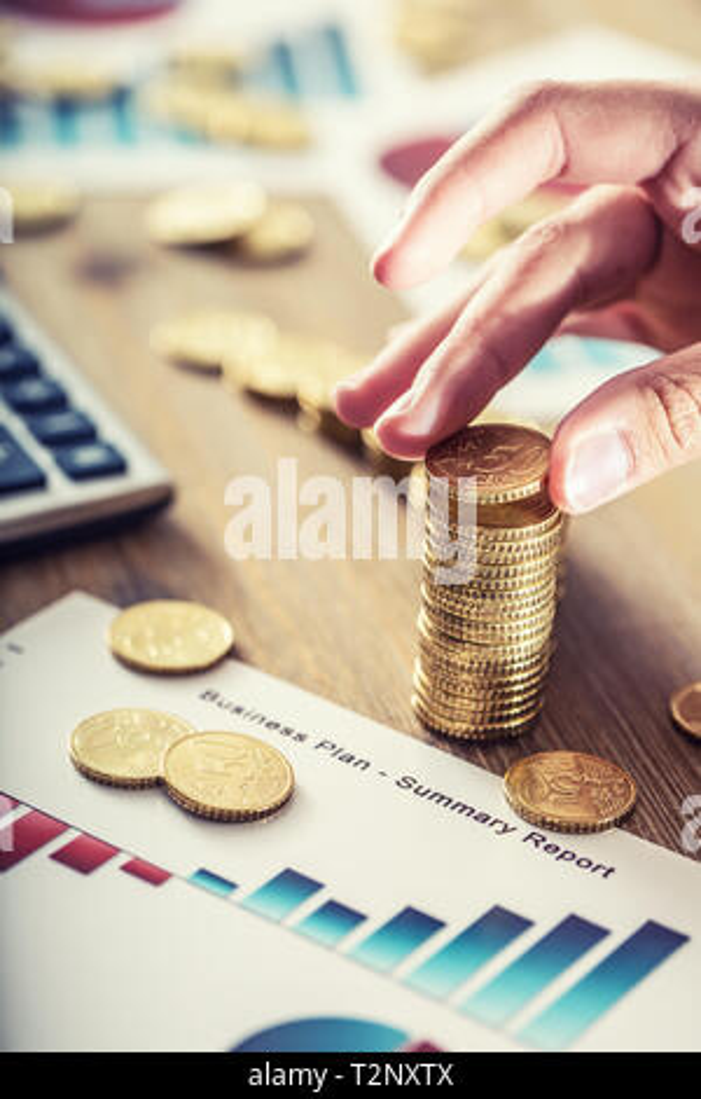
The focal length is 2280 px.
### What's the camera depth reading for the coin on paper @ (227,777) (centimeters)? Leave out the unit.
40.0

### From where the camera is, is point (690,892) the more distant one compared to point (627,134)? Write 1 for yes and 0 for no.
0

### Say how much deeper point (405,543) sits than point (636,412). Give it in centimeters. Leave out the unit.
8.1

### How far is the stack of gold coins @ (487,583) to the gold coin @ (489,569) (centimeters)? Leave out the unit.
0.3

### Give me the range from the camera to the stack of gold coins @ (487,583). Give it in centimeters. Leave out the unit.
39.6

